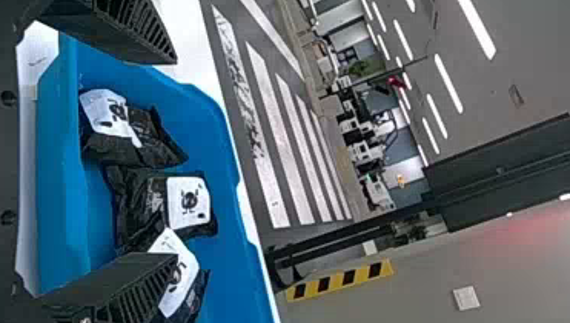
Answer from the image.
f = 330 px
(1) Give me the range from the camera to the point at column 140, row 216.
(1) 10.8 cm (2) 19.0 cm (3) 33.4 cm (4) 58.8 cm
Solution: 3
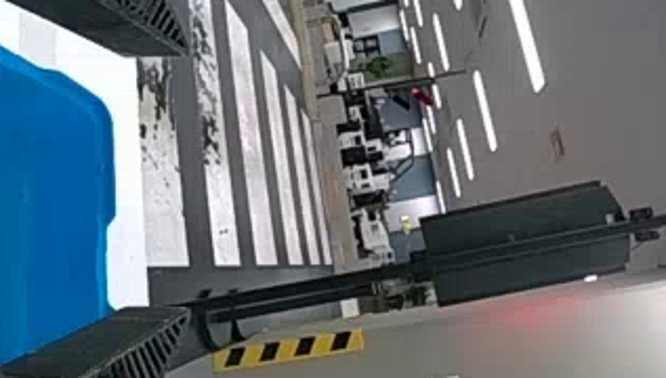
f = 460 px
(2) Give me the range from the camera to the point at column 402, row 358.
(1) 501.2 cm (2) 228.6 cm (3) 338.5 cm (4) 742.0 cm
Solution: 2
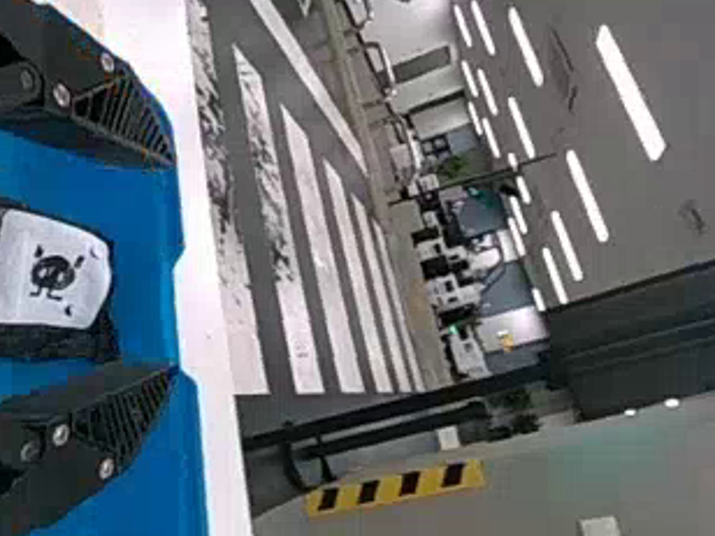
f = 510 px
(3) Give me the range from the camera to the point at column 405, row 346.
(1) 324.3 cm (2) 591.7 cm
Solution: 2
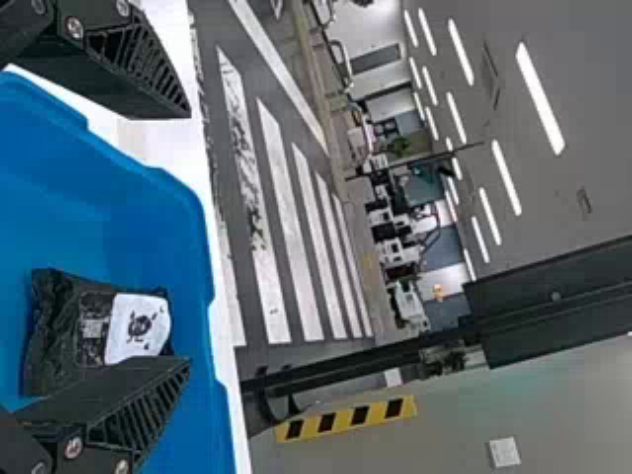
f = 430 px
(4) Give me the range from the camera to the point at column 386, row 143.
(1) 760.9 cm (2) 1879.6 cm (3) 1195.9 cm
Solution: 1
